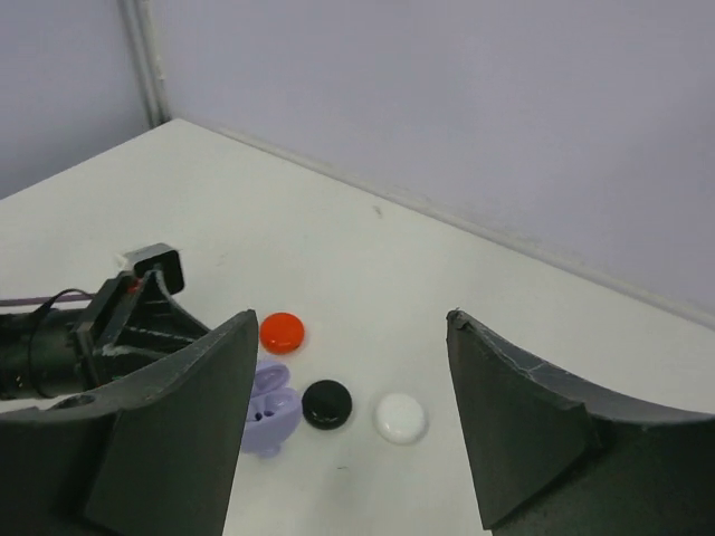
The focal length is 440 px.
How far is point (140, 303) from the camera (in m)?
0.286
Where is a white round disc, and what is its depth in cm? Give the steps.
Location: (400, 418)
Edges: (374, 418), (426, 418)
Size in the image = 426 − 374 = 52 px
Real size ≈ 4.8 cm
Distance from the camera = focal length × real size ÷ size in the image = 440 × 4.8 ÷ 52 = 40.6 cm
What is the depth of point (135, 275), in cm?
33.3
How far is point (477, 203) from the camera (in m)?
0.615
